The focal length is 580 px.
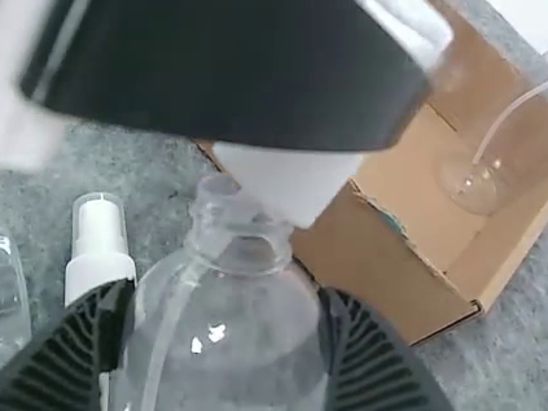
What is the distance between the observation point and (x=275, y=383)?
113 mm

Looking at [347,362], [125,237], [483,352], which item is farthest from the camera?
[483,352]

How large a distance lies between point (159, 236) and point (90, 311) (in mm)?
118

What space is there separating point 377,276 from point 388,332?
0.375 ft

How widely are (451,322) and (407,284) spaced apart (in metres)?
0.019

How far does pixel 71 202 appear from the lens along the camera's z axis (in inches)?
8.54

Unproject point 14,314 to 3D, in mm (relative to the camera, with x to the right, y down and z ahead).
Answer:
(-84, 35, 187)

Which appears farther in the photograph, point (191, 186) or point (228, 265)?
point (191, 186)

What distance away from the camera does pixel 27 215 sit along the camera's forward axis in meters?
0.206

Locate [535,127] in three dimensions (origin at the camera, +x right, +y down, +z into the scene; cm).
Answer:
(12.9, -3.9, 29.6)

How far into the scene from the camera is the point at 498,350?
27.9 centimetres

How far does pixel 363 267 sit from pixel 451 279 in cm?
5.7

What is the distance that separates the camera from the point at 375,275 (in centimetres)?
22.3

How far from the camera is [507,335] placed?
0.287 metres

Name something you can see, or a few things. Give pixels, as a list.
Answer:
- clear bottle (219, 350)

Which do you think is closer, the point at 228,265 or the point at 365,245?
the point at 228,265

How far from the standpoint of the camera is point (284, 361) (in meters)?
0.113

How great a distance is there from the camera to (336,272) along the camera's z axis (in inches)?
9.41
